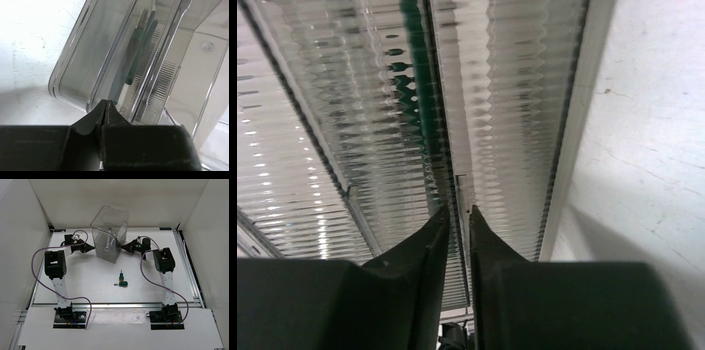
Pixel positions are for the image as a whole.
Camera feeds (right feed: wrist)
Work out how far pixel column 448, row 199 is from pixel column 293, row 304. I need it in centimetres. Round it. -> 12 centimetres
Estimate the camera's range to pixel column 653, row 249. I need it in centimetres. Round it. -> 9 centimetres
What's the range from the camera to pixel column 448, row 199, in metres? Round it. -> 0.15 metres
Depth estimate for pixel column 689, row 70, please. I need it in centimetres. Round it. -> 7 centimetres
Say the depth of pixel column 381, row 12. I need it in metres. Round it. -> 0.09 metres
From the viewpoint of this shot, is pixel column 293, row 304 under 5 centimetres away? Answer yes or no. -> Yes
